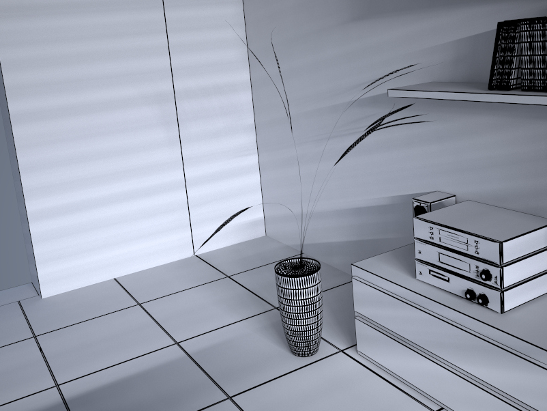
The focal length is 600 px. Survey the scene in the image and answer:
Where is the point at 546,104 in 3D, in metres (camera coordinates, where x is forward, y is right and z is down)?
(2.05, 0.93, -0.34)

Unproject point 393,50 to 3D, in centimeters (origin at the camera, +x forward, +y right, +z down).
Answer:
(302, 61, -79)

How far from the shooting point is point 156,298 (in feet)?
12.3

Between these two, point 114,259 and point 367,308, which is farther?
point 114,259

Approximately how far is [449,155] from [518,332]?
1021 mm

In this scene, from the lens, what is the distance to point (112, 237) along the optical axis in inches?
160

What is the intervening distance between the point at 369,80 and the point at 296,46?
725mm

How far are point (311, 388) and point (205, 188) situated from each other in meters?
2.00

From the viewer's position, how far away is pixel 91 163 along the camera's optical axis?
3881 mm

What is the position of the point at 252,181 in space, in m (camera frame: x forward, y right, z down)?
(4.53, -0.16, -0.18)

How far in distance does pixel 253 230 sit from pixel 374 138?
159 centimetres

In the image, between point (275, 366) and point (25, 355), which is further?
point (25, 355)

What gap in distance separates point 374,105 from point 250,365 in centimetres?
149

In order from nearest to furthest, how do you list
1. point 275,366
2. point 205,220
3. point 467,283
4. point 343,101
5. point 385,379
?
point 467,283
point 385,379
point 275,366
point 343,101
point 205,220

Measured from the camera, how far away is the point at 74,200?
3.87m

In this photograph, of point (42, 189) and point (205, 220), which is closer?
point (42, 189)

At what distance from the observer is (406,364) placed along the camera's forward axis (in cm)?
257

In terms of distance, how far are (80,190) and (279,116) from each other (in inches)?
55.6

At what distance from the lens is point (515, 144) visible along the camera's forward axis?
2528 millimetres

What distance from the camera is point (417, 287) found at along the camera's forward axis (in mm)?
2493

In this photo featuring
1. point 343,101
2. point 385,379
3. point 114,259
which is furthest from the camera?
point 114,259

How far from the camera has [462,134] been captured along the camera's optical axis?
2.76 metres

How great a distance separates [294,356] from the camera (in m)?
2.95
